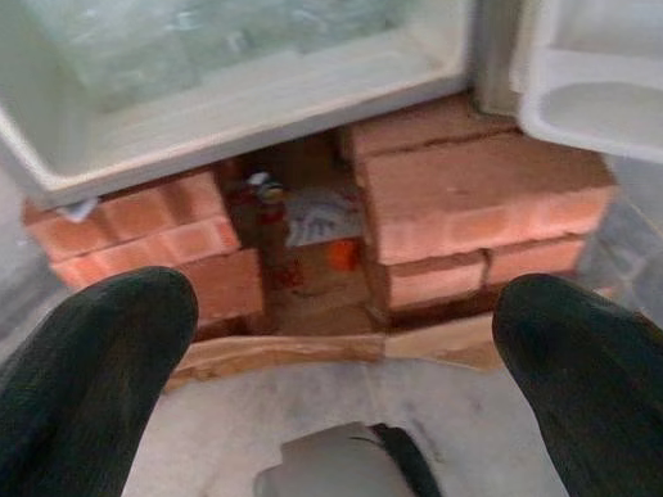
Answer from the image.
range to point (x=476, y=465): 50 centimetres.
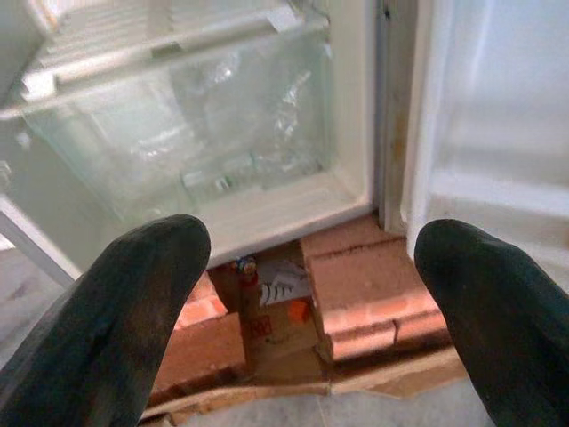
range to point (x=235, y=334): 59 centimetres.
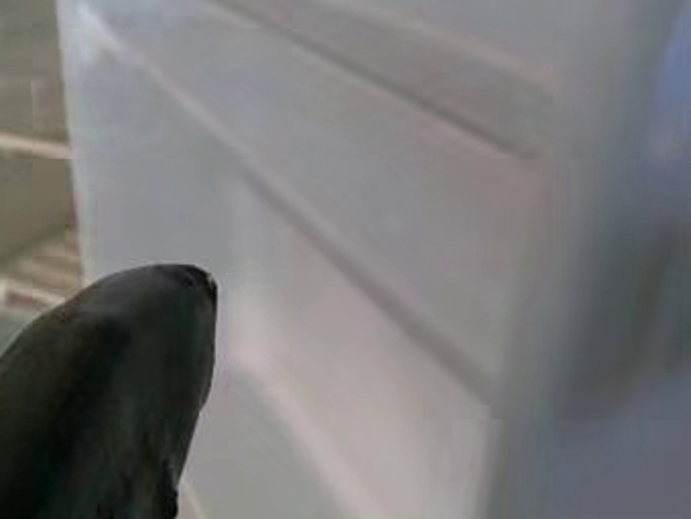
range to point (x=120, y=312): 8 centimetres.
